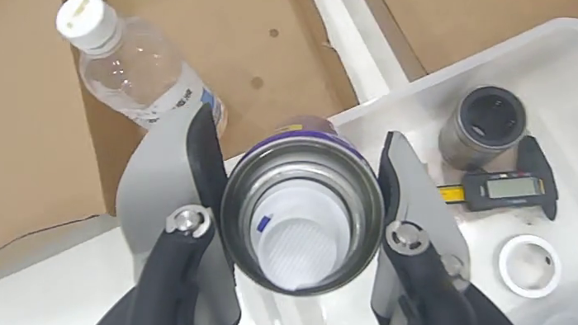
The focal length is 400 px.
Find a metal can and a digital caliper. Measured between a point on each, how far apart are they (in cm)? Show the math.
Metal can: pixel (300, 214), depth ≈ 10.3 cm
Digital caliper: pixel (506, 190), depth ≈ 32.4 cm
Gap across the image ≈ 17.2 cm
Depth gap = 32.4 − 10.3 = 22.1 cm
Distance = √(gap across the image² + depth gap²) = √(17.2² + 22.1²) = 28.0 cm
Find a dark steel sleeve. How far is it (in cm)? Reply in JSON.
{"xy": [481, 127], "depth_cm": 30.8}
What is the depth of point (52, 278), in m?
0.366
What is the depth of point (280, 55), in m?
0.400
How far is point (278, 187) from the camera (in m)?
0.107
